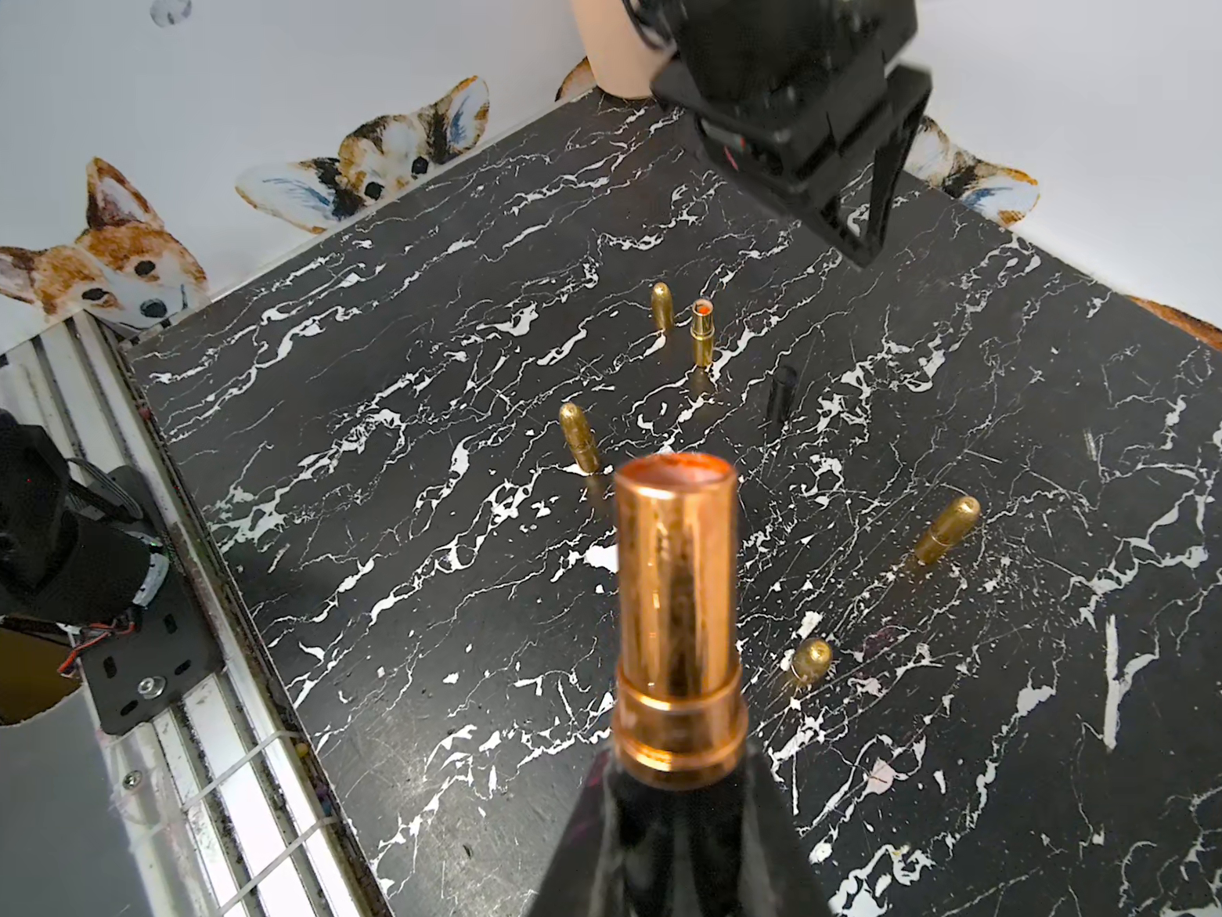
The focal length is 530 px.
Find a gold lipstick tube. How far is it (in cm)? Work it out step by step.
Location: (683, 713)
Opposite edges: (679, 453), (679, 789)
Apparent size = 789 - 453 = 336 px
Real size ≈ 4.1 cm
Distance from the camera = focal length × real size / apparent size = 530 × 4.1 / 336 = 6.5 cm
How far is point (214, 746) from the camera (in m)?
0.337
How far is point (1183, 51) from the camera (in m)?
0.384
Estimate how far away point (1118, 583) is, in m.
0.360
